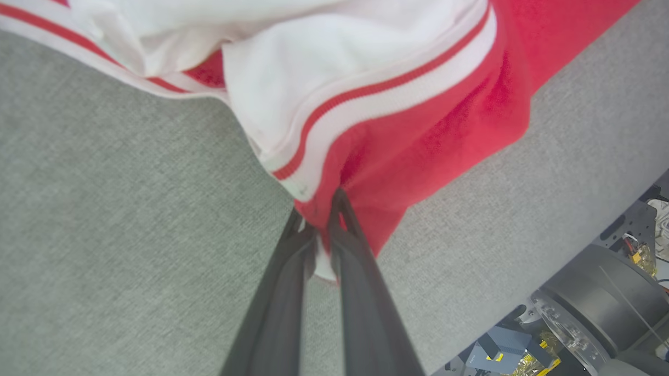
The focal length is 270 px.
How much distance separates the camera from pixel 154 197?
4.49 inches

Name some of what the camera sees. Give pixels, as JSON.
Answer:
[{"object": "striped sleeve cuff", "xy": [369, 91]}]

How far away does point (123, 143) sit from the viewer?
4.20 inches

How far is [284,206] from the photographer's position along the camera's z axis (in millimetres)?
123

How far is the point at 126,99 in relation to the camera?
0.10 meters

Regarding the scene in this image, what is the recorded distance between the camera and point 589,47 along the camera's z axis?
0.400 ft

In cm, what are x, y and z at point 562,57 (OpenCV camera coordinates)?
(10.9, -6.2, 11.9)

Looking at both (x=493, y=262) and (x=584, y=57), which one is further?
(x=493, y=262)

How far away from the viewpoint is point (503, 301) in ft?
0.57

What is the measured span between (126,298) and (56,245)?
1.52 inches

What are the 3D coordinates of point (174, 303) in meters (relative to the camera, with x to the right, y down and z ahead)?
(-0.077, 0.056, 0.130)

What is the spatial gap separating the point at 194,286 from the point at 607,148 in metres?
0.24

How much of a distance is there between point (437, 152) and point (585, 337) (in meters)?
0.41

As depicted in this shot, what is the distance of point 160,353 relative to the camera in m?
0.14

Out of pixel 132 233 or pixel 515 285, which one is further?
pixel 515 285

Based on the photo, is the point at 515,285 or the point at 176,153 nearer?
the point at 176,153

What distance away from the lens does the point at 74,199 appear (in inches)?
4.35

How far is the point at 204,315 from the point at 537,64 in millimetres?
200
